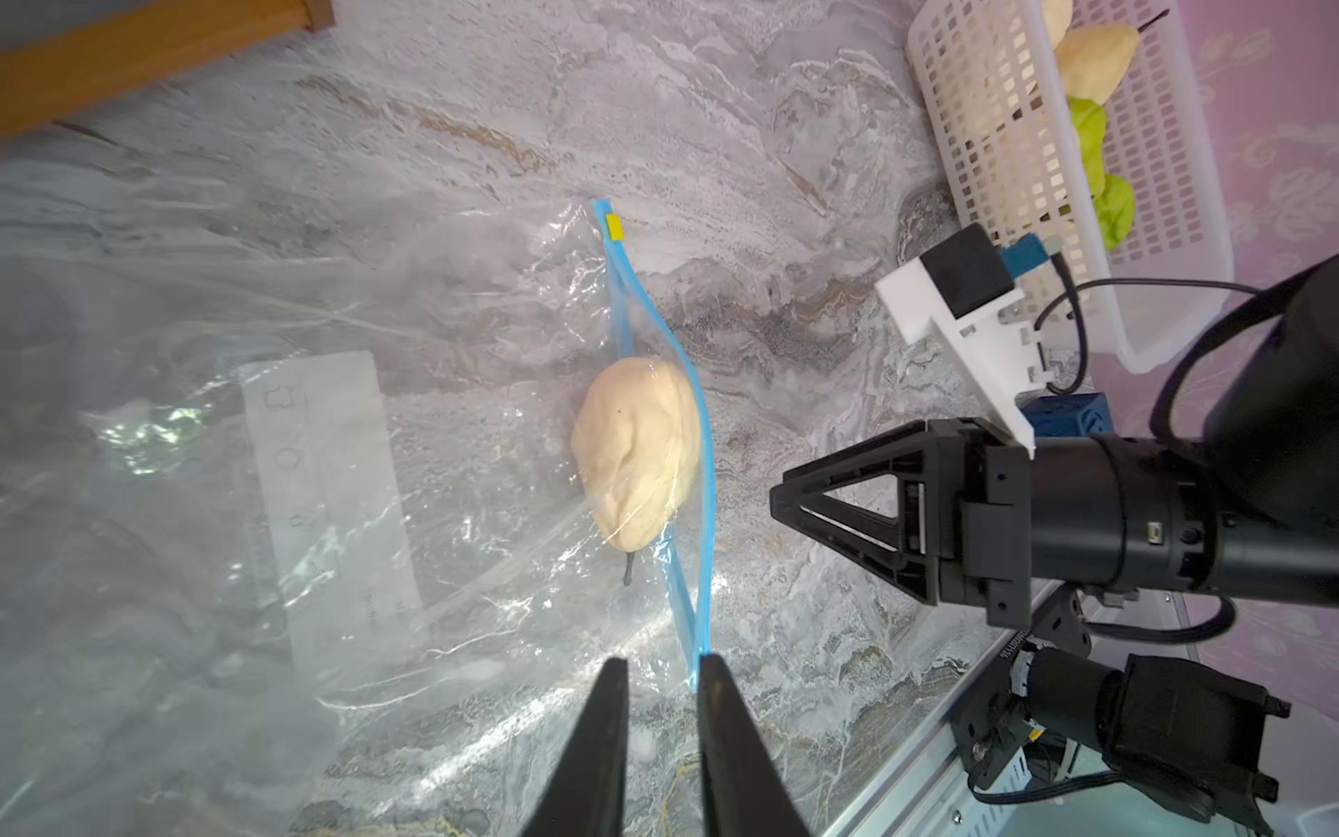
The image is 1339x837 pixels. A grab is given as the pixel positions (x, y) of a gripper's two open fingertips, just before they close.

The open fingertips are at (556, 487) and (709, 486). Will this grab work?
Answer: Yes

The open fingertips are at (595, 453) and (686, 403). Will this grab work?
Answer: No

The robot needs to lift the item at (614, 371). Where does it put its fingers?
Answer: [[568, 450], [716, 453]]

